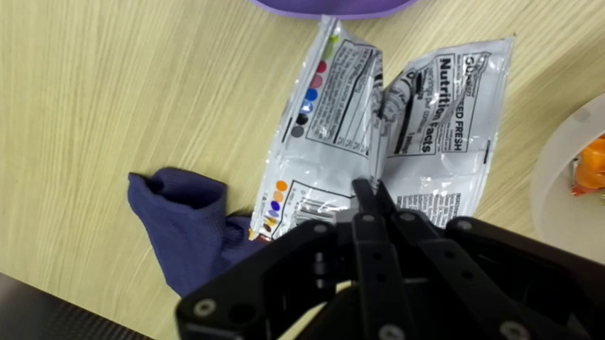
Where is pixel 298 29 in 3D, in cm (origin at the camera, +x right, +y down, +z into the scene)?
(-0.5, -13.0, 31.9)

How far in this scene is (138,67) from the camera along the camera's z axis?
372mm

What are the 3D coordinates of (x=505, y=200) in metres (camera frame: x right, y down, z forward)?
(0.218, 0.033, 0.376)

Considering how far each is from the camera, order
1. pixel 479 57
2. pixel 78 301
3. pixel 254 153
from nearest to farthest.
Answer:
1. pixel 479 57
2. pixel 254 153
3. pixel 78 301

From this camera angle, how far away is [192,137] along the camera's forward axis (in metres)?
0.408

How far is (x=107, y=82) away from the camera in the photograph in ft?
1.277

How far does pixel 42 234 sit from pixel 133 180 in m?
0.267

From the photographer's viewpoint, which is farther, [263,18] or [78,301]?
[78,301]

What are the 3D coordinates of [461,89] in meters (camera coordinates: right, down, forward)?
(0.071, -0.037, 0.158)

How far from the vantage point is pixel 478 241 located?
114 millimetres

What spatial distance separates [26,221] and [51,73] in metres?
0.305

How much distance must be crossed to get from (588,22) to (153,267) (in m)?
0.620

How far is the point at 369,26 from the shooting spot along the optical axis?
0.309m

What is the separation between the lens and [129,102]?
398mm

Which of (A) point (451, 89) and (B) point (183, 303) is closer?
(B) point (183, 303)

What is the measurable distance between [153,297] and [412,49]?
0.581 metres

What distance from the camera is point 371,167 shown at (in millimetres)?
165

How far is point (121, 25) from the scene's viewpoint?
349 mm

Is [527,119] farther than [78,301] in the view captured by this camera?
No

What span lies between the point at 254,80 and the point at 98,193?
1.003 feet

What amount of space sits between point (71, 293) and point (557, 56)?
0.826m

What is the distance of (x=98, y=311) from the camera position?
26.91 inches

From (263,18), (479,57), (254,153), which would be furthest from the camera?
(254,153)
